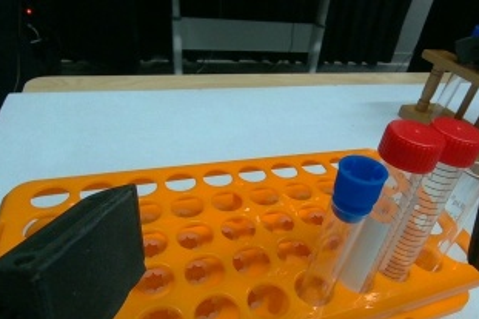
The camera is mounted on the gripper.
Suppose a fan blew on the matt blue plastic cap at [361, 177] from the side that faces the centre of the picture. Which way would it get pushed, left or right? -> right
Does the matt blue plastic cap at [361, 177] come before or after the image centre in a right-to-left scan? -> before
